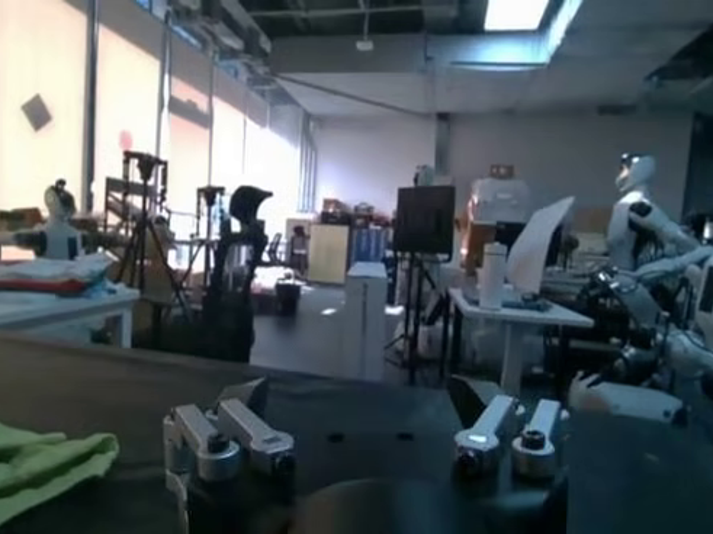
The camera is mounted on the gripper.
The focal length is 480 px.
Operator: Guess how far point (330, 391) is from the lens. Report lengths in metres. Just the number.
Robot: 0.64
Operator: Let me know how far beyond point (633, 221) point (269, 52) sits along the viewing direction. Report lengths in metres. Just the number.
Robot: 4.63
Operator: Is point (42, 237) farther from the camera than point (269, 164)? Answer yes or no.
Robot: no
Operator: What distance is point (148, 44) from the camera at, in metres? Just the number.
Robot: 5.73
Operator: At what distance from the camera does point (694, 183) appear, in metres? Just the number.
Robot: 7.79
